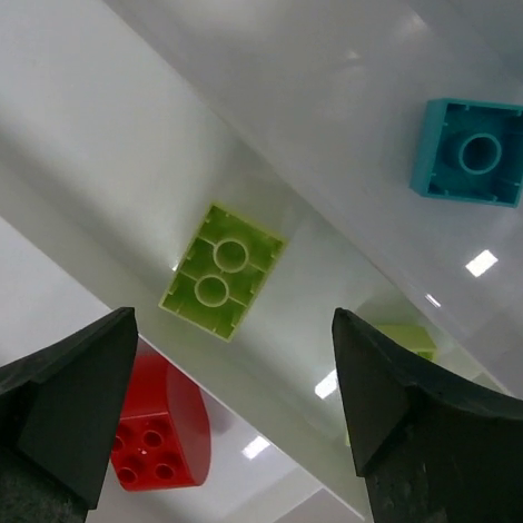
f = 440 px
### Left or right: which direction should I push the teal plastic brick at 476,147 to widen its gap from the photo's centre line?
Right.

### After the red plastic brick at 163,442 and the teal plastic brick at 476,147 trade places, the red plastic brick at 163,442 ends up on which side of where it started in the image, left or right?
Right.

